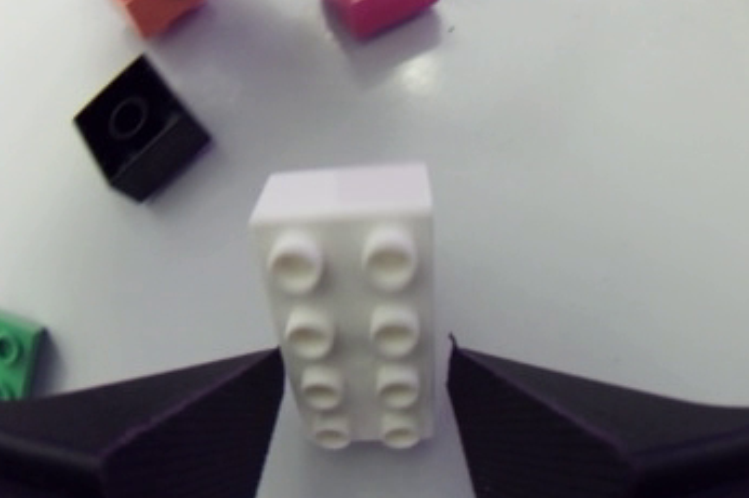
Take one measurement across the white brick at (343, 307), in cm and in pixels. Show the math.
True size ≈ 3.5 cm
Endpoints: (271, 309), (431, 306)
Size in pixels = √((431 − 271)² + (309 − 306)²) = 160 px
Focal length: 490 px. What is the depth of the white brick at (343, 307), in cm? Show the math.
Distance = focal length × true size / size in pixels = 490 × 3.5 / 160 = 10.7 cm
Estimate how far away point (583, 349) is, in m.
0.124
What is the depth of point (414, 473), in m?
0.122
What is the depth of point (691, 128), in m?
0.135
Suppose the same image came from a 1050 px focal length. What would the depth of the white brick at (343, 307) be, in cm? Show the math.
Distance = focal length × true size / size in pixels = 1050 × 3.5 / 160 = 23.0 cm
